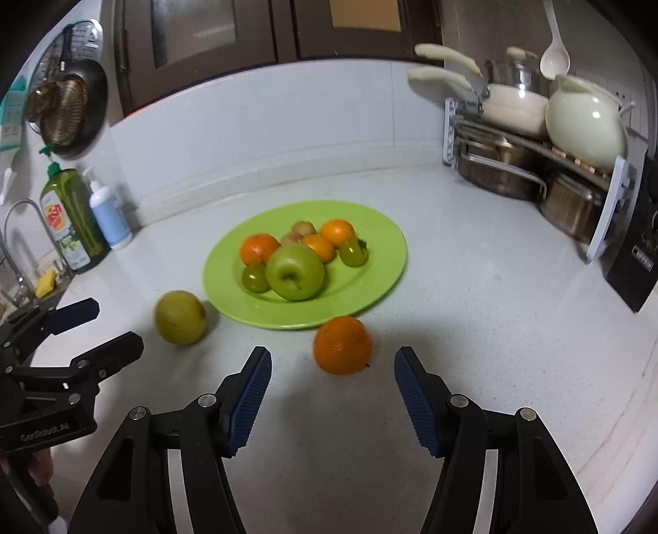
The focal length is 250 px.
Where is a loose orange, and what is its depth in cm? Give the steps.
Position in the image: (342, 345)
Edge pixels: (316, 362), (368, 331)
Apparent size = sqrt((368 - 316)^2 + (362 - 331)^2) = 61 px
Physical size: about 4.0 cm
Distance from the camera = focal length * physical size / apparent size = 250 * 4.0 / 61 = 16.4 cm
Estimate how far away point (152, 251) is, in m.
0.347
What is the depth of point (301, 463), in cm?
12.7
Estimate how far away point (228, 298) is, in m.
0.219
